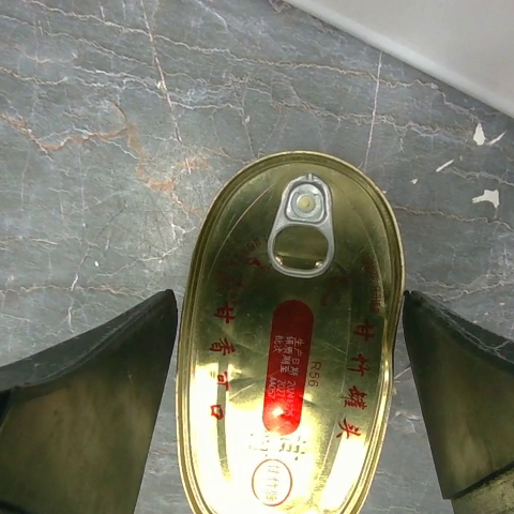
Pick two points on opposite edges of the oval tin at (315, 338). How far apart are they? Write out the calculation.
Physical size ~ 6.8 cm
Opposite edges: (182, 324), (393, 347)
Size in the image = sqrt((393 - 182)**2 + (347 - 324)**2) = 212 px
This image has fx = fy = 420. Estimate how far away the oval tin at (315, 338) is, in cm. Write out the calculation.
Depth = focal length * physical size / size in the image = 420 * 6.8 / 212 = 13.5 cm
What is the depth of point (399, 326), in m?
0.178
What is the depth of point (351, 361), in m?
0.133
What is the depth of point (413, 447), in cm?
19.1
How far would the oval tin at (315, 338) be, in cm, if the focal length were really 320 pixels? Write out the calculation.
Depth = focal length * physical size / size in the image = 320 * 6.8 / 212 = 10.3 cm
